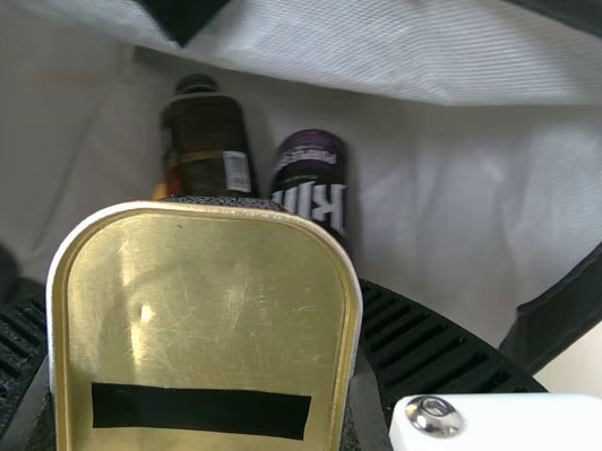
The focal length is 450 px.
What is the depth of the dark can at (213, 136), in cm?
31.4
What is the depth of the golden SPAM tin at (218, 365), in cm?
8.1
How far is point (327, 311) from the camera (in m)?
0.080
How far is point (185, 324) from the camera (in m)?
0.081
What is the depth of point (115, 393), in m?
0.082
